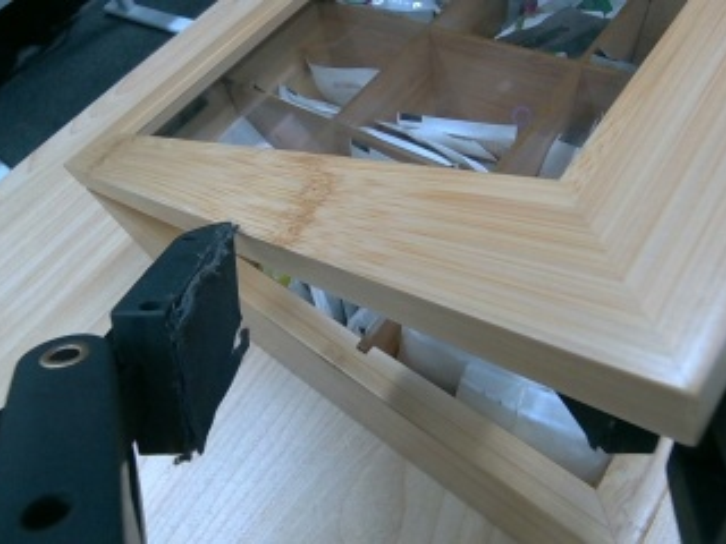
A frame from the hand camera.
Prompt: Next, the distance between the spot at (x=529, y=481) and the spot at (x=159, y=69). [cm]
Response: 39.9

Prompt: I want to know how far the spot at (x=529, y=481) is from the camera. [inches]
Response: 4.7

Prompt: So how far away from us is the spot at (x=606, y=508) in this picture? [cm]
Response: 11.4

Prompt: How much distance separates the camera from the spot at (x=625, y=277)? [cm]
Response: 6.7

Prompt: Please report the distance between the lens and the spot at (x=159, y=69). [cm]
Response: 38.8

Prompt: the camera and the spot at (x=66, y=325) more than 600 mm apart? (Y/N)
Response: N.

